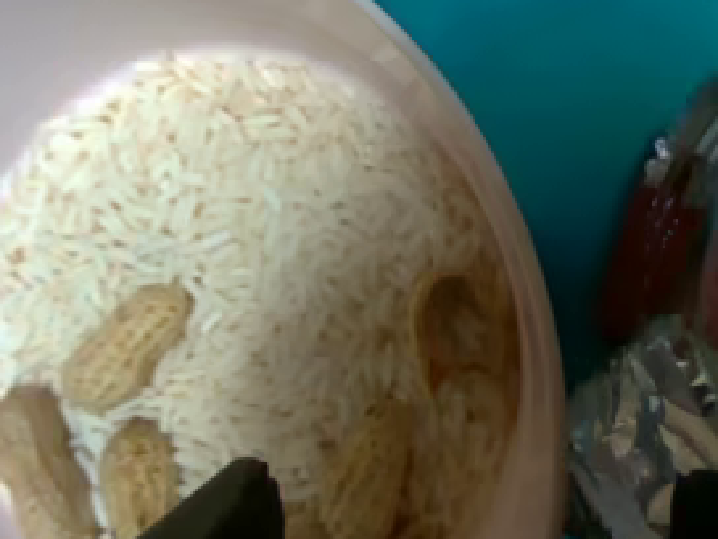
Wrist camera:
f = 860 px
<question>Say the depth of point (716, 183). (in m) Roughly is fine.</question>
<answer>0.10</answer>
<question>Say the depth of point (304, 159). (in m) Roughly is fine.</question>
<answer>0.13</answer>
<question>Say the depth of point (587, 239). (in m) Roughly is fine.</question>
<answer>0.13</answer>
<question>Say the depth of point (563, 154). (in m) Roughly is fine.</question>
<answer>0.13</answer>
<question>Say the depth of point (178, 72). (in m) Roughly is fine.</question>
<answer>0.14</answer>
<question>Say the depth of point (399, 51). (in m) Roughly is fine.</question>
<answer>0.09</answer>
